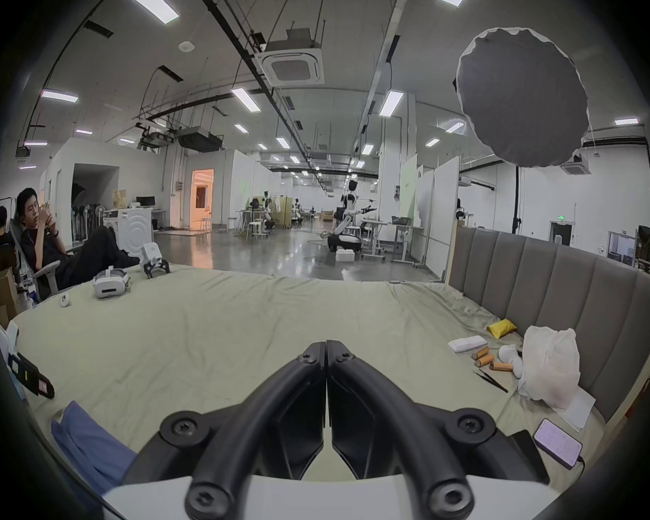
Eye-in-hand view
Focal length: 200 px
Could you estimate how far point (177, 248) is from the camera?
3.7 meters
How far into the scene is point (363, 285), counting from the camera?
1.0 meters
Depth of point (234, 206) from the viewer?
6.4 meters
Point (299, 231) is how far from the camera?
6.7 meters
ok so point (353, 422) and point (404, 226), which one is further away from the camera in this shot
point (404, 226)
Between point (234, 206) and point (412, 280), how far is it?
6.1 meters
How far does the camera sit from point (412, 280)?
2.7 meters
